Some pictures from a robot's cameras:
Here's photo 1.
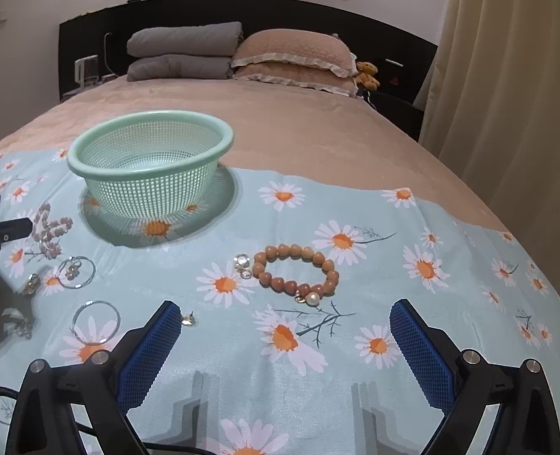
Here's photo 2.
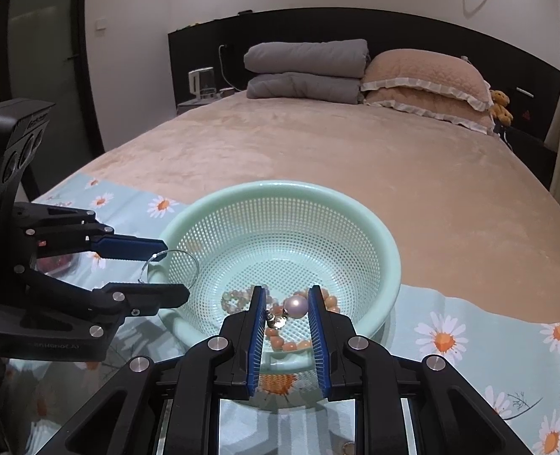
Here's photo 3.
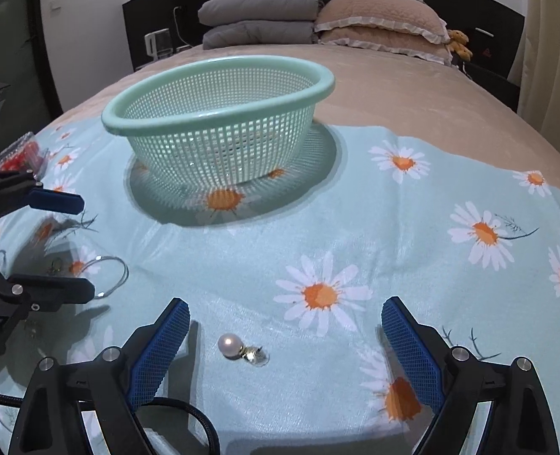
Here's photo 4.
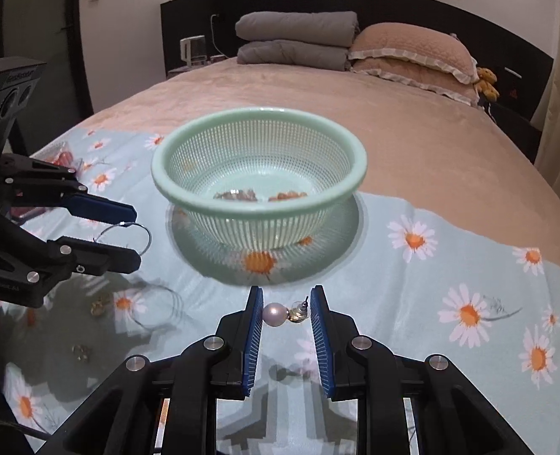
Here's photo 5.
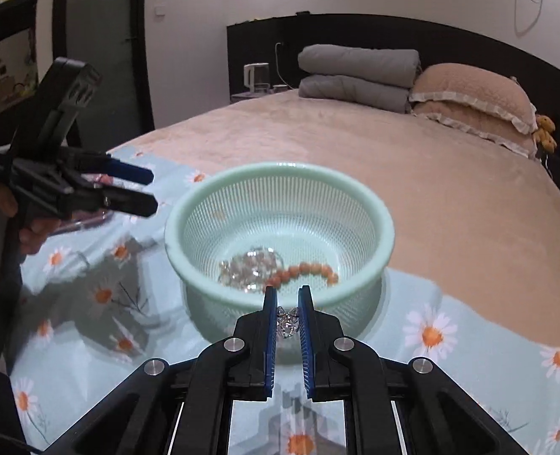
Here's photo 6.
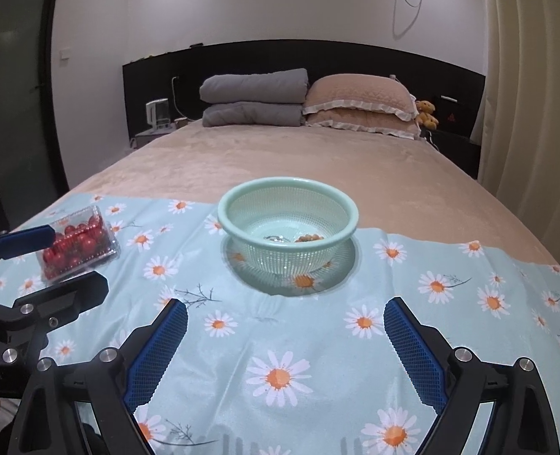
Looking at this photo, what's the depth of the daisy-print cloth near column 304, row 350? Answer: 261 mm
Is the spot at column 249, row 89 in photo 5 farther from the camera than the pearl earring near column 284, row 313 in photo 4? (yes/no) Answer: Yes
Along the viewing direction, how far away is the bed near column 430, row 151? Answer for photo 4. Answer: 417 mm
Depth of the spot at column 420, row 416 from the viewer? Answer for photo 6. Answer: 178 mm
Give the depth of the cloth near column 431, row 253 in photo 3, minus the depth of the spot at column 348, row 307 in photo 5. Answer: -88 mm
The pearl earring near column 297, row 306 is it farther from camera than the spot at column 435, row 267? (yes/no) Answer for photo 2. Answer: No
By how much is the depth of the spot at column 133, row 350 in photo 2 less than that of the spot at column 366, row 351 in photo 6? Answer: 53 mm
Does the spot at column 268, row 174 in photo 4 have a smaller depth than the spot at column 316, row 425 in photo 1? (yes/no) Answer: No
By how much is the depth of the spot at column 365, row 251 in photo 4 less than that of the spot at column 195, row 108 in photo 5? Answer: 1729 mm
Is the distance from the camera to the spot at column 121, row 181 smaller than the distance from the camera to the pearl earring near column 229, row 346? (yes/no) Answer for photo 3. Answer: No
